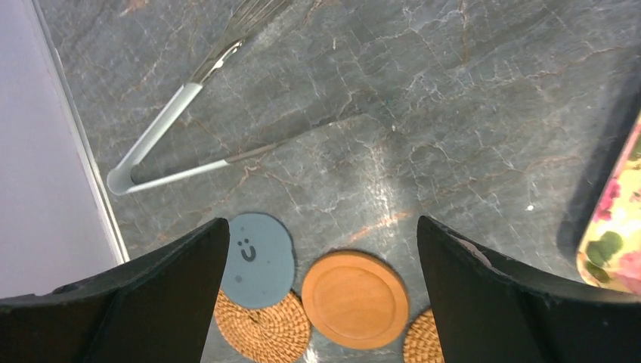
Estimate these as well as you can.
If we only count the gripper's forward direction, how far is the floral tray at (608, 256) from the fingertips?
0.6 inches

Side offset from my fingertips to the floral tray?
7.3 inches to the right

